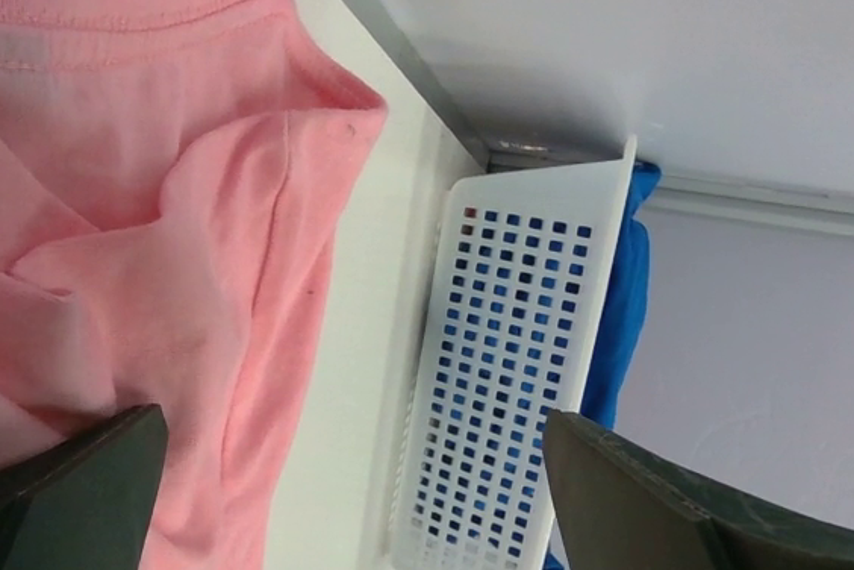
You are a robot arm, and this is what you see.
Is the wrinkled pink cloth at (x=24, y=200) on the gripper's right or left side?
Left
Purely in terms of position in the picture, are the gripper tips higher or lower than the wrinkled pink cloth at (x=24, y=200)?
Lower
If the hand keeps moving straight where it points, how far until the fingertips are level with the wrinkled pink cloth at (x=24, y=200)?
0.7 cm
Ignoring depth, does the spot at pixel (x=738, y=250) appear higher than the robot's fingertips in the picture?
Yes
